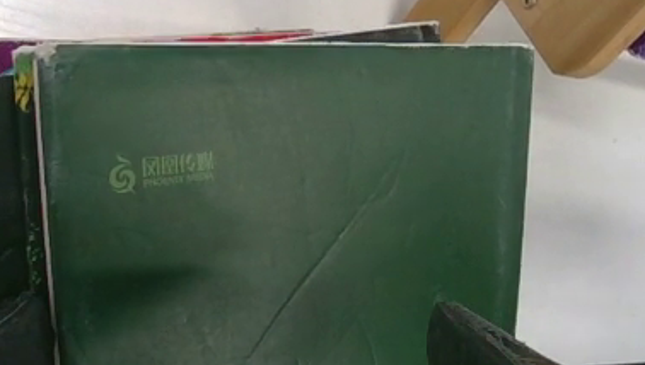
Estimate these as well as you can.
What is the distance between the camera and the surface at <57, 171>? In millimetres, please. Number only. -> 134
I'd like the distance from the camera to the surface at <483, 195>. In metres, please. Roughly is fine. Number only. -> 0.21
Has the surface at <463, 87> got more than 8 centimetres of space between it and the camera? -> yes
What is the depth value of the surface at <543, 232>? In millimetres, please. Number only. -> 455
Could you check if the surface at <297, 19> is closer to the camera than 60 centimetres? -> yes
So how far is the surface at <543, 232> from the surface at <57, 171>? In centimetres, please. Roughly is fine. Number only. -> 37
